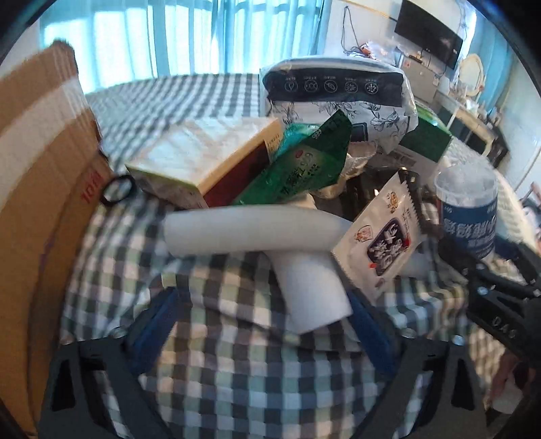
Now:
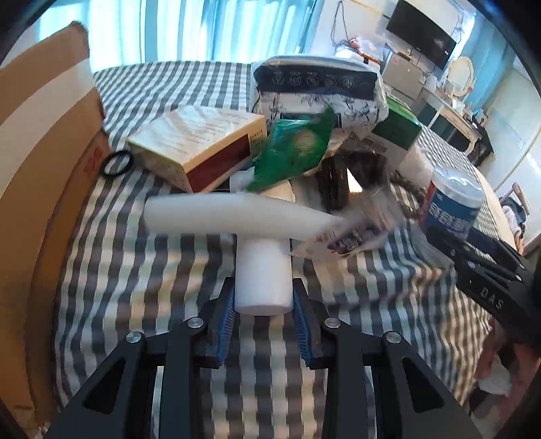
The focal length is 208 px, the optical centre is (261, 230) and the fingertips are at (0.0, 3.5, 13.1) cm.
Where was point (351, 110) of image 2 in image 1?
[378, 118]
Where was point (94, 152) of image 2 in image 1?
[92, 177]
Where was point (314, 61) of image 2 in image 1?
[331, 63]
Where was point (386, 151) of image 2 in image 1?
[415, 164]
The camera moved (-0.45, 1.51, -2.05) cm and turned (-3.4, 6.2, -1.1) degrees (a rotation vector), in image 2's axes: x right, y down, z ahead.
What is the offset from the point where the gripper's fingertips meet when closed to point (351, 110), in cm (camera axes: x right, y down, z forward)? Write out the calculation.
Same point in image 1: (378, 118)
Lens distortion: too large to triangulate
Estimated depth ≈ 13.7 cm
Right of the camera ≈ 7.4 cm
Down from the camera ≈ -9.8 cm
From the fingertips = (right, down, depth) - fingertips = (7.4, -9.8, 13.7) - (0.0, 3.5, 13.1) = (7.4, -13.3, 0.6) cm
Between the fingers? no
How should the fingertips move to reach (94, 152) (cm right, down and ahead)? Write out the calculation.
Same point in image 1: (92, 177)
Lens distortion: large, but it mostly cancels out here
With the camera's turn undone = (92, 177) rotated by (3.4, -6.2, 1.1) degrees = (48, 153)
Disparity in x = 48 - 94 = -46 px
Pixels from centre = 48 - 261 = -213 px
Depth = (focal length × move right - pixels from centre × move ahead) / disparity = (208 × (-0.45) - (-213) × (-2.05)) / (-46) = (-93.6 - 436.65) / (-46) = -530.25 / (-46) = 11.5 cm
Right of the camera ≈ -13.1 cm
Down from the camera ≈ -6.1 cm
From the fingertips = (right, down, depth) - fingertips = (-13.1, -6.1, 11.5) - (0.0, 3.5, 13.1) = (-13.1, -9.6, -1.6) cm
Between the fingers? no
